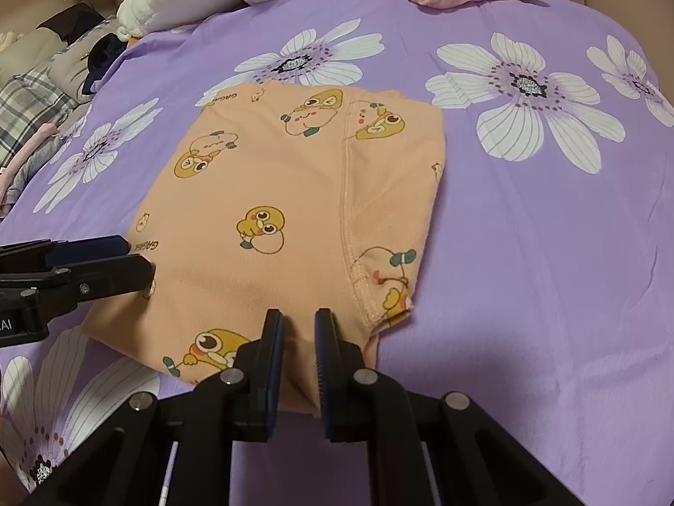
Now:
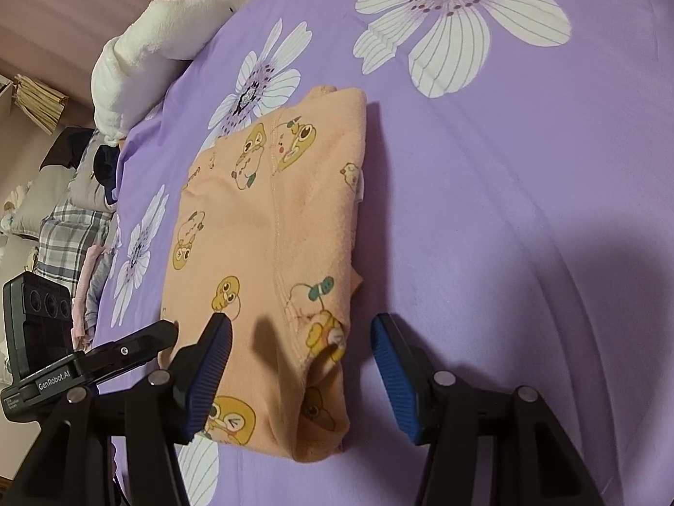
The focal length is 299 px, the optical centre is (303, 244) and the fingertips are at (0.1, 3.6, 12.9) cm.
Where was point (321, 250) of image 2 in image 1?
[408, 225]
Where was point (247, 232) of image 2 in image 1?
[297, 174]
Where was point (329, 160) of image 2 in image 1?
[417, 153]
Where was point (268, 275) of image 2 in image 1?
[331, 226]
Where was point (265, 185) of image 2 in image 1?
[334, 143]
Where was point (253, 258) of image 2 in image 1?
[306, 202]
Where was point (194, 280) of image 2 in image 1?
[208, 194]
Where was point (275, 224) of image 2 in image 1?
[344, 181]
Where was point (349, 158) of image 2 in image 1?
[437, 160]
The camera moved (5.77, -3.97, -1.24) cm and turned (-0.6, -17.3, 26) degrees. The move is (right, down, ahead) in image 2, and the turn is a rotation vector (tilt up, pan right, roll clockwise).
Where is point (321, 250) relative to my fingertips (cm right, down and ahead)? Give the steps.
Match in image 1: (408, 225)
Lens distortion: small
With the camera's turn undone = (408, 225) rotated by (0.6, 17.3, -26) degrees = (497, 145)
Shift in x = 497 - 321 = 176 px
Pixels from centre = 497 - 303 = 194 px
Depth = (focal length × move right - pixels from centre × move ahead) / shift = (299 × 5.77 - 194 × (-1.24)) / 176 = (1725.23 - (-240.56)) / 176 = 1965.79 / 176 = 11.2 cm
Right of the camera = (x - centre x) × depth / focal length = (321 - 303) × 11.2 / 299 = 0.7 cm
Down from the camera = (y - centre y) × depth / focal length = (250 - 244) × 11.2 / 299 = 0.2 cm
Offset = (right, down, depth) - fingertips = (0.7, 0.2, 11.2) - (0.1, 3.6, 12.9) = (0.6, -3.4, -1.7) cm
Between the fingers? no
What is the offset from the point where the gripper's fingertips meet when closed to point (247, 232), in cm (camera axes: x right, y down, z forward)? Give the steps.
Match in image 1: (297, 174)
Lens distortion: small
With the camera's turn undone = (297, 174) rotated by (0.6, 17.3, -26) degrees = (354, 158)
Shift in x = 354 - 247 = 107 px
Pixels from centre = 354 - 303 = 51 px
Depth = (focal length × move right - pixels from centre × move ahead) / shift = (299 × 5.77 - 51 × (-1.24)) / 107 = (1725.23 - (-63.24)) / 107 = 1788.47 / 107 = 16.7 cm
Right of the camera = (x - centre x) × depth / focal length = (247 - 303) × 16.7 / 299 = -3.1 cm
Down from the camera = (y - centre y) × depth / focal length = (232 - 244) × 16.7 / 299 = -0.7 cm
Offset = (right, down, depth) - fingertips = (-3.1, -0.7, 16.7) - (0.1, 3.6, 12.9) = (-3.2, -4.3, 3.8) cm
Between the fingers? no
